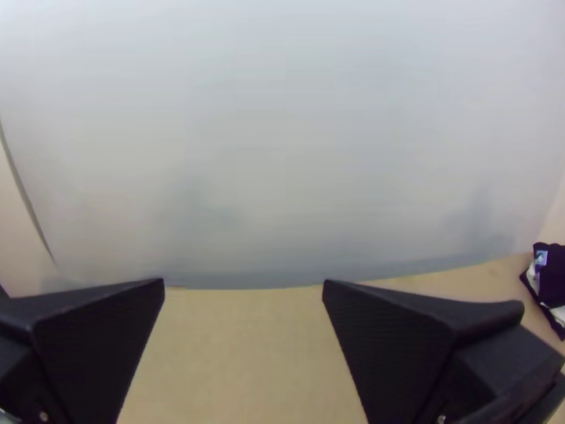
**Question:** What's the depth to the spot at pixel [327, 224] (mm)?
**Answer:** 622 mm.

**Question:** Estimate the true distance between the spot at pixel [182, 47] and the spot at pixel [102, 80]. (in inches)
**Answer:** Best guess: 6.8 in.

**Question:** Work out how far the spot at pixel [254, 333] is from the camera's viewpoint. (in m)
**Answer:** The depth is 0.443 m.

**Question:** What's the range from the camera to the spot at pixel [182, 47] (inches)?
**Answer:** I'd say 15.2 in.

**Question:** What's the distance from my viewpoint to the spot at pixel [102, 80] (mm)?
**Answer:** 387 mm from the camera.

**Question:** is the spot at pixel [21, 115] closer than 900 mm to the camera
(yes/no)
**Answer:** yes

